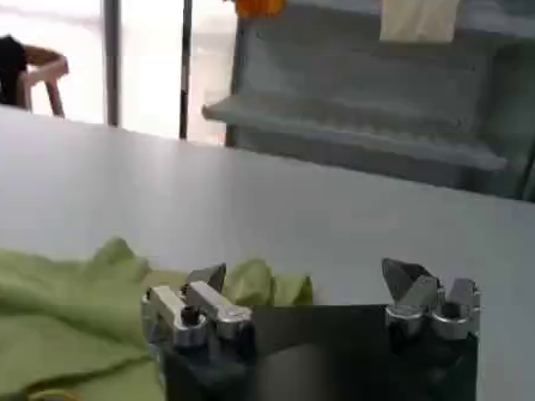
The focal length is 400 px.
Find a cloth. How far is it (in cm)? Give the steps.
Location: (419, 0)
Endpoints: (382, 9), (457, 11)
Size in pixels = √((457 − 382)² + (11 − 9)²) = 75 px
Actual size ≈ 18.7 cm
Distance from the camera = focal length × actual size ÷ size in pixels = 400 × 18.7 ÷ 75 = 99.7 cm
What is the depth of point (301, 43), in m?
1.43
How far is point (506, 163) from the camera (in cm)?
111.2
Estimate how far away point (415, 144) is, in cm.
114.2
